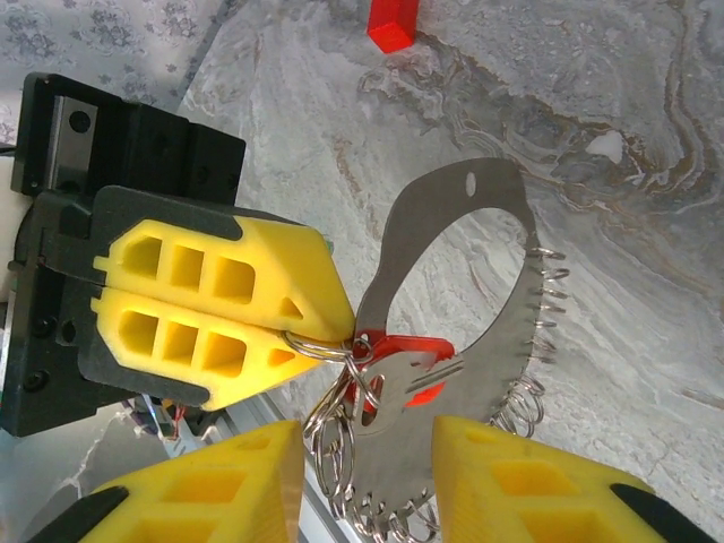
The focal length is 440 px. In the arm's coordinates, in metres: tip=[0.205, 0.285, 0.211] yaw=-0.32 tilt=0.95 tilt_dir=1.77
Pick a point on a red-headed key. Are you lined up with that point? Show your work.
Red-headed key: pixel (413, 345)
Where the gripper would land if it went straight down: (570, 428)
Gap right in the image ≈ -0.003 m
Gap up in the image ≈ 0.024 m
Image right, in the arm's axes = (cos(yaw), sin(yaw)) = (cos(-0.32), sin(-0.32)) = (0.949, -0.315)
Image up, in the arm's axes = (-sin(yaw), cos(yaw)) = (0.315, 0.949)
Move = gap right × image right + gap up × image up = -0.003 × (0.949, -0.315) + 0.024 × (0.315, 0.949) = (0.005, 0.024) m
New position = tip + move = (0.205, 0.285) + (0.005, 0.024) = (0.210, 0.309) m
Length of the move = √(0.005² + 0.024²) = 0.025 m
Lined up (within 0.02 m)? 0.025 ≥ 0.02, so no
